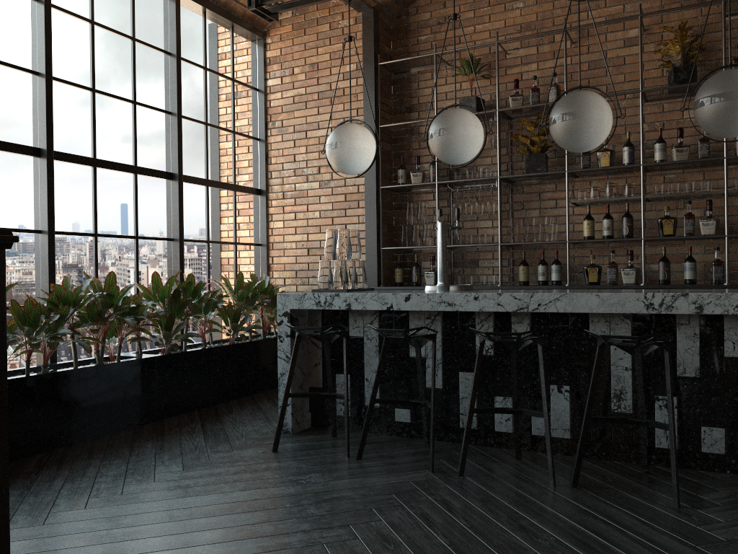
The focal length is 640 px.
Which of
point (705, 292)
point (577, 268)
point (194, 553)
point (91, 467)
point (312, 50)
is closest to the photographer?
point (194, 553)

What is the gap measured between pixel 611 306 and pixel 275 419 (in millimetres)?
2443

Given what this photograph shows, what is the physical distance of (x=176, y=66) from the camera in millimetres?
5401

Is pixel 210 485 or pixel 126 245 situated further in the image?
pixel 126 245

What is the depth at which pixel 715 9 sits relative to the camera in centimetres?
501

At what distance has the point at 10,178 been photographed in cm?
417

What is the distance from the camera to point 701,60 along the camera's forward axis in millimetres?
4963

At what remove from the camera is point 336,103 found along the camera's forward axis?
6145mm

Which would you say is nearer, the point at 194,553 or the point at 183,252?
the point at 194,553

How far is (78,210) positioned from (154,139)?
0.98 meters

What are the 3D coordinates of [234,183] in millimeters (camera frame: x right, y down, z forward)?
(-1296, -900, 6164)

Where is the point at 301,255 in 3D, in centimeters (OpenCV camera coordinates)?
(-67, -21, 636)

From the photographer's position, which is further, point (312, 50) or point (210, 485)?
point (312, 50)

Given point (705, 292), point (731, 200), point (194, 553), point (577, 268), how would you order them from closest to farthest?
point (194, 553) < point (705, 292) < point (731, 200) < point (577, 268)

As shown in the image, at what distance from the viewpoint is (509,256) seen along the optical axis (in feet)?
18.6

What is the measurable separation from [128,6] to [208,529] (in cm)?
421

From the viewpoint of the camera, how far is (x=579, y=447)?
3.01m

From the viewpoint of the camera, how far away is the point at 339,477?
3.18 m

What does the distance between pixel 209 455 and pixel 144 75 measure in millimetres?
3213

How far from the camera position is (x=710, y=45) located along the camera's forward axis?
503 centimetres

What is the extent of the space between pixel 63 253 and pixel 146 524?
2.56 meters

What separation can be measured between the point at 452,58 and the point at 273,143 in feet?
6.39

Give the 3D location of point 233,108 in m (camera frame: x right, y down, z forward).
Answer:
(-1.31, -1.62, 6.16)
